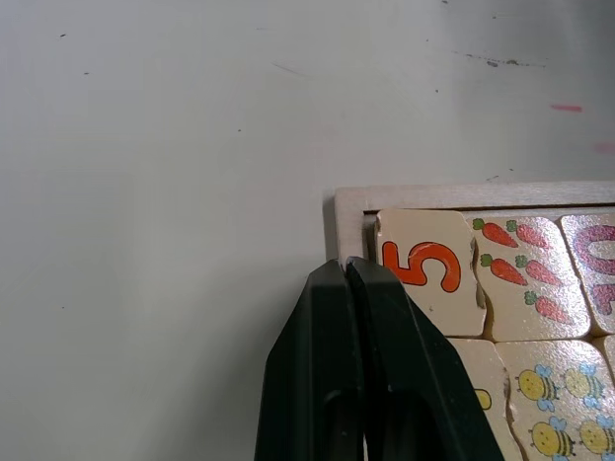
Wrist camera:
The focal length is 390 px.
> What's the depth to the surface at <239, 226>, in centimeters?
11.4 cm.
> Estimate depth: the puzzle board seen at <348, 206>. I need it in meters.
0.117 m.
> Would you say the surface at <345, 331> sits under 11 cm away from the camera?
Yes.
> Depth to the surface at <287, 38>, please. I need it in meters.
0.149 m.
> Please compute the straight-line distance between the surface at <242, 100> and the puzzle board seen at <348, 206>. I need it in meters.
0.055 m.
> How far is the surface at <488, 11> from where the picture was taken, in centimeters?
16.0 cm.
